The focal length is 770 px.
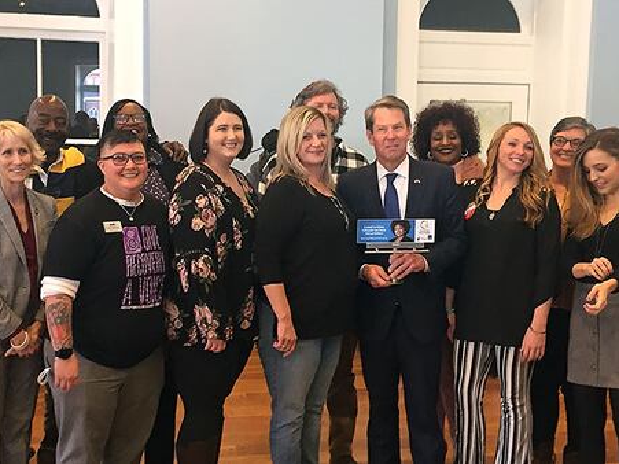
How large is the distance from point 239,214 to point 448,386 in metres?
1.37

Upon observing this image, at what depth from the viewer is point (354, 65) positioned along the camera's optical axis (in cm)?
540

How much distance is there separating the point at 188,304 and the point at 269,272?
0.94 ft

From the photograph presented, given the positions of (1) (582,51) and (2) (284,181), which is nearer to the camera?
(2) (284,181)

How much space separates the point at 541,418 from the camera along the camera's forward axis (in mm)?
3214

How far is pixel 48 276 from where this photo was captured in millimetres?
2417

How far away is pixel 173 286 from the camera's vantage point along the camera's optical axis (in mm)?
2610

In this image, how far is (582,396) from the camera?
285cm

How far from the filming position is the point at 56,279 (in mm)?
2406

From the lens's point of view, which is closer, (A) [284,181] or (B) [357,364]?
(A) [284,181]

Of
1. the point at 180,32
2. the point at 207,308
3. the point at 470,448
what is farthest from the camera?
the point at 180,32

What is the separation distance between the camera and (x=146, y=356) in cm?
256

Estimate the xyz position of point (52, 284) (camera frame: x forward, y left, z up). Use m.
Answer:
(2.40, 0.81, -0.17)

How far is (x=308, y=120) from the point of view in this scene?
261 cm

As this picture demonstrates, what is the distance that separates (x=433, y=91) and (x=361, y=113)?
0.82 m

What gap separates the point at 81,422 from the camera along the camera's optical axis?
2.49 metres

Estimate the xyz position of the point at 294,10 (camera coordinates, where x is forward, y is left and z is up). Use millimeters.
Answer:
(5304, 104, 1529)

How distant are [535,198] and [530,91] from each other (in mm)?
3672

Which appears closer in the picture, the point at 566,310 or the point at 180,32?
the point at 566,310

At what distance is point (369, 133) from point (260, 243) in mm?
646

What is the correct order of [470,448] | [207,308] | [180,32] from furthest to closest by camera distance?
[180,32] > [470,448] > [207,308]

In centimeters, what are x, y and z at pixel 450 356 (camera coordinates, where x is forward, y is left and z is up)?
(338, -62, -54)

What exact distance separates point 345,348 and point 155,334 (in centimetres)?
107
